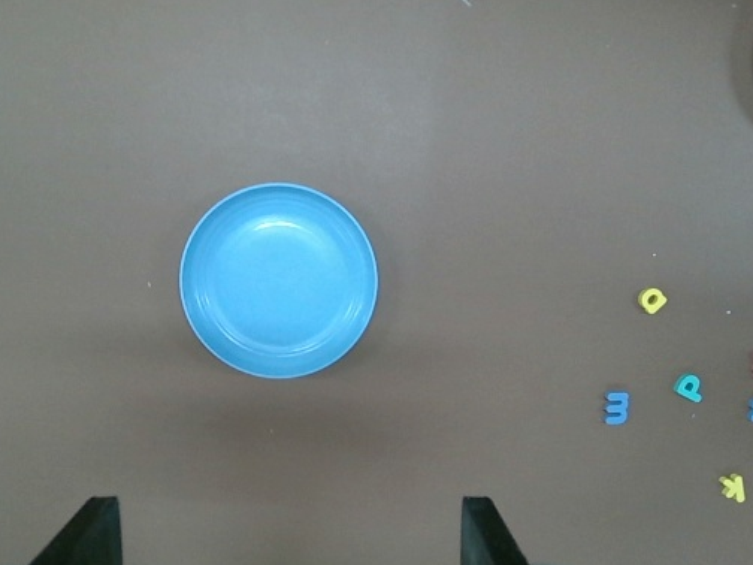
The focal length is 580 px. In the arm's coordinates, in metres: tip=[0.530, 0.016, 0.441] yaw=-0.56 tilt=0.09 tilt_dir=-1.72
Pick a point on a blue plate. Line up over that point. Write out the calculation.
Blue plate: pixel (280, 268)
Going straight down, the gripper lands at: (302, 277)
Offset right in the picture ≈ -0.022 m
Offset up in the picture ≈ 0.010 m
Picture right, in the arm's axes = (cos(yaw), sin(yaw)) = (cos(-0.56), sin(-0.56)) = (0.847, -0.531)
Picture up, in the arm's axes = (-sin(yaw), cos(yaw)) = (0.531, 0.847)
Move = offset right × picture right + offset up × picture up = -0.022 × (0.847, -0.531) + 0.010 × (0.531, 0.847) = (-0.013, 0.020) m
New position = tip + move = (0.530, 0.016) + (-0.013, 0.020) = (0.517, 0.036) m
Distance to move = √((-0.013)² + 0.020²) = 0.024 m
Already lined up (within 0.02 m)? 0.024 ≥ 0.02, so no
